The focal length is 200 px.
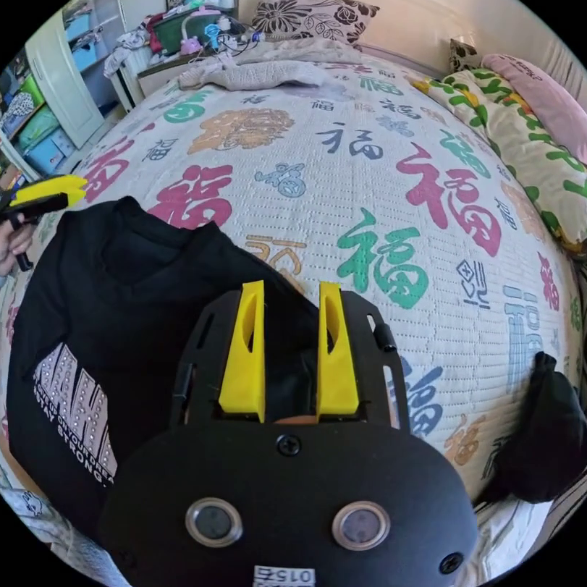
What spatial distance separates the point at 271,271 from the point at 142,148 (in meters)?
0.442

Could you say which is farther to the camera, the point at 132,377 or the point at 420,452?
the point at 132,377

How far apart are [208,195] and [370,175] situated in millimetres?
243

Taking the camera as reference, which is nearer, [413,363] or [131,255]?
[413,363]

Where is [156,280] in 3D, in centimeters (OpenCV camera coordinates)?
(-16.3, -1.5, 20.9)

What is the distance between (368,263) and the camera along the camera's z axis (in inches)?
8.63

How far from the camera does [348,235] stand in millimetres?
231

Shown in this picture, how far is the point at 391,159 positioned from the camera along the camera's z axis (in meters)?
0.285

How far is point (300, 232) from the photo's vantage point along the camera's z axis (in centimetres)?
23.4

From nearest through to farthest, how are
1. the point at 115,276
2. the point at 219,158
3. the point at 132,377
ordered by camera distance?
1. the point at 132,377
2. the point at 115,276
3. the point at 219,158

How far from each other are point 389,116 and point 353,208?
0.373 meters

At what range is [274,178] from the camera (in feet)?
0.864

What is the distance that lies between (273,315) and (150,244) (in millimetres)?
189

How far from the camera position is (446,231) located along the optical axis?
239mm

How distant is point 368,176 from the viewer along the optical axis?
0.267 metres

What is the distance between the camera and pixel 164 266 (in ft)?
0.702

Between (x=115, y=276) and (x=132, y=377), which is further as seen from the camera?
(x=115, y=276)

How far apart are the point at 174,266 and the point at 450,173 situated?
1.658ft

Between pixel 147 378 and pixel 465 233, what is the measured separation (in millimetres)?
475

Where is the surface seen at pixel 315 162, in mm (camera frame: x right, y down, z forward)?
(34, -202, 274)

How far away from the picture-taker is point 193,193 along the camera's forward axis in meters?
0.257

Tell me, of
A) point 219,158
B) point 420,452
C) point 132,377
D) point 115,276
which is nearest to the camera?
point 420,452

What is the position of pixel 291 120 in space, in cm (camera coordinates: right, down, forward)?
(-0.4, -34.9, 32.2)
